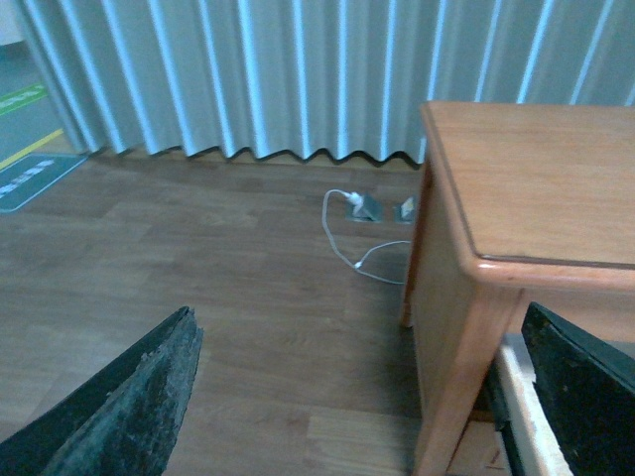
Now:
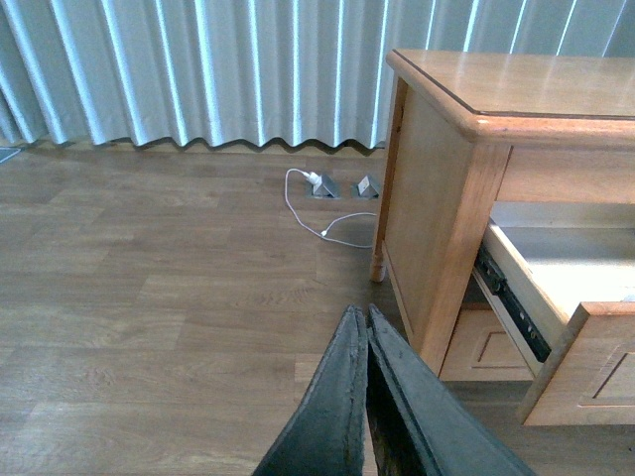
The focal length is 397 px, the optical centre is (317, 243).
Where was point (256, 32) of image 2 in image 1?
[303, 46]
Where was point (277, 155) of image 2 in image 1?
[322, 167]
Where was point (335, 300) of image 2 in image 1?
[360, 346]
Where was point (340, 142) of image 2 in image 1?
[388, 155]
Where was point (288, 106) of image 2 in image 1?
[334, 119]
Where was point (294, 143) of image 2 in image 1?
[339, 156]
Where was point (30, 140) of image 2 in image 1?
[94, 149]
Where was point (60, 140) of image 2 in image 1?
[119, 149]
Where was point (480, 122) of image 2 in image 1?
[482, 267]
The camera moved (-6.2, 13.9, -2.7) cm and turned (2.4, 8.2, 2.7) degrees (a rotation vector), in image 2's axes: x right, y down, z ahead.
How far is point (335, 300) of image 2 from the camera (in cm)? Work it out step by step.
In image 1: (360, 346)
Lens distortion: small
With the camera's turn undone = (360, 346) rotated by (-2.4, -8.2, -2.7) degrees = (308, 362)
Parallax in y = 362 - 300 = 62 px
Pixels from centre = 362 - 243 = 119 px
Depth = (focal length * move down - pixels from centre * move ahead) / parallax = (397 * 13.9 - 119 * (-2.7)) / 62 = (5518.3 - (-321.3)) / 62 = 5839.6 / 62 = 94.2 cm
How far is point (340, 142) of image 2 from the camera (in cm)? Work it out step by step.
In image 1: (388, 155)
Lens distortion: small
With the camera's turn undone = (388, 155) rotated by (-2.4, -8.2, -2.7) degrees = (326, 172)
Parallax in y = 172 - 142 = 30 px
Pixels from centre = 172 - 243 = -71 px
Depth = (focal length * move down - pixels from centre * move ahead) / parallax = (397 * 13.9 - (-71) * (-2.7)) / 30 = (5518.3 - 191.7) / 30 = 5326.6 / 30 = 177.6 cm
